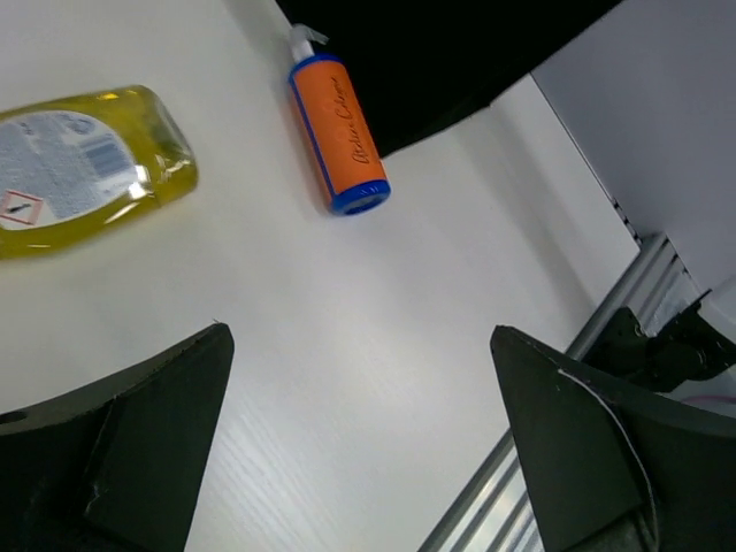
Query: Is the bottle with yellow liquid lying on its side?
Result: Yes, it is.
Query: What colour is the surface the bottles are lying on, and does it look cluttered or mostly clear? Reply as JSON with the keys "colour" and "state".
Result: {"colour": "white", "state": "mostly clear"}
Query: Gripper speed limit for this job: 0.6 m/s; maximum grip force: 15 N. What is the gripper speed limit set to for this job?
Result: 0.6 m/s
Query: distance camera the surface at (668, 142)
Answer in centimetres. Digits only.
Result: 65.3
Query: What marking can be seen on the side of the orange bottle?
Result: It has dark, handwriting-style lettering running along its side.
